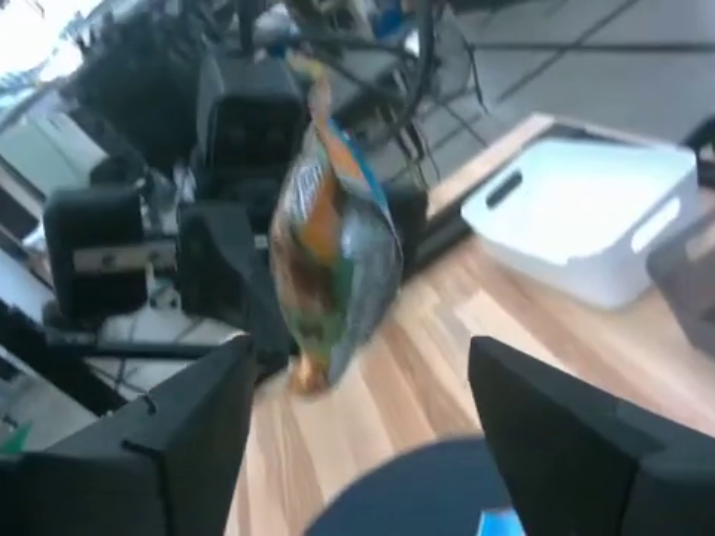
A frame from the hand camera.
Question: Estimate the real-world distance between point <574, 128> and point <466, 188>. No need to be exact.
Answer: 16 cm

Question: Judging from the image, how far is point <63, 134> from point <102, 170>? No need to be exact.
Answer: 39 cm

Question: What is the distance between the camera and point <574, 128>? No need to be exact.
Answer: 68 cm

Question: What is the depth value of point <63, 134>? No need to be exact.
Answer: 370 cm

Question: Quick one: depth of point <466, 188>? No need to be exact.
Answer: 76 cm

